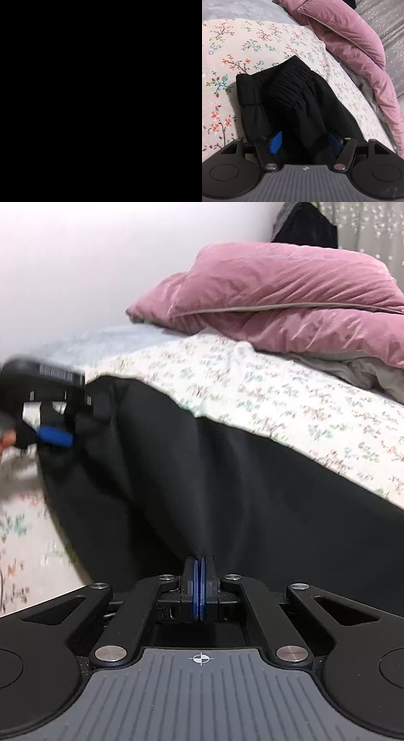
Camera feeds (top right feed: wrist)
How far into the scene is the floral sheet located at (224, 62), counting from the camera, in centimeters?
Estimated at 14.3 centimeters.
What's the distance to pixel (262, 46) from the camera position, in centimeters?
That's 22.5 centimeters.
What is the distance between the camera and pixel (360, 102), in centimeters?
The camera is 49.2 centimeters from pixel (360, 102).
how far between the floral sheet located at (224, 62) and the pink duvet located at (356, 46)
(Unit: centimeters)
Just about 65.3 centimeters.
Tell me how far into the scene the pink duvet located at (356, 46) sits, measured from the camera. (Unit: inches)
The camera is 22.0 inches from the pink duvet located at (356, 46).
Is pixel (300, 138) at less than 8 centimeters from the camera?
No.
